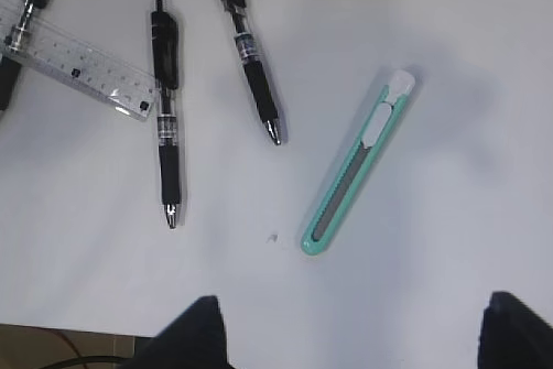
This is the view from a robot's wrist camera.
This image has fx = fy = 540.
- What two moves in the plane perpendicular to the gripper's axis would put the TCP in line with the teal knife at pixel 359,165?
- right by 1.0cm; down by 4.7cm
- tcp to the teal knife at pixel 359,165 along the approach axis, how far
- about 21.1cm
